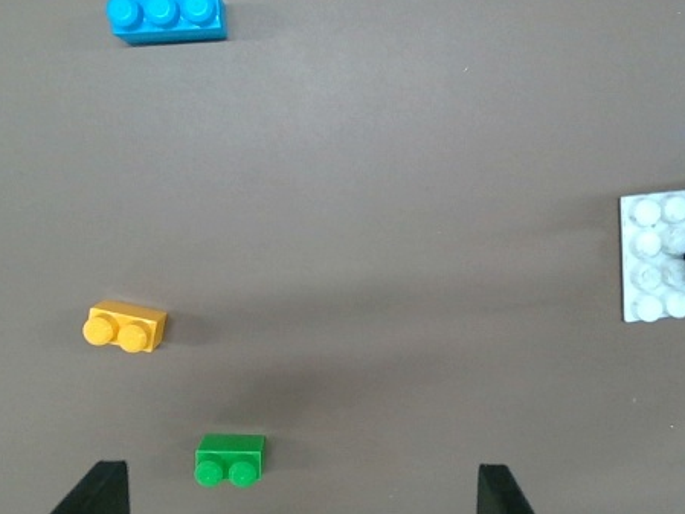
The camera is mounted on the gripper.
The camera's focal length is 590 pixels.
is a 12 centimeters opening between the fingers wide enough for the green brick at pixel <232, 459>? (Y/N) Y
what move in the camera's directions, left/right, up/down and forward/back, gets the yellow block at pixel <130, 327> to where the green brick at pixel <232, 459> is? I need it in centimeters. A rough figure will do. 9 to the right; 13 down; 3 forward
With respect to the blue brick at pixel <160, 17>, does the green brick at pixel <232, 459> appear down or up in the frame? down
